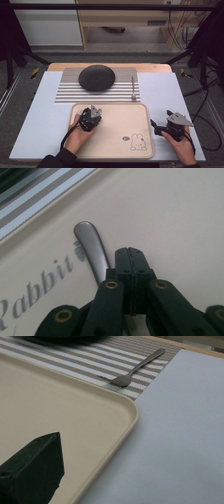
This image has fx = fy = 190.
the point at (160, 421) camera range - 208 millimetres
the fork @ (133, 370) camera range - 284 millimetres
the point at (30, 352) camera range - 331 millimetres
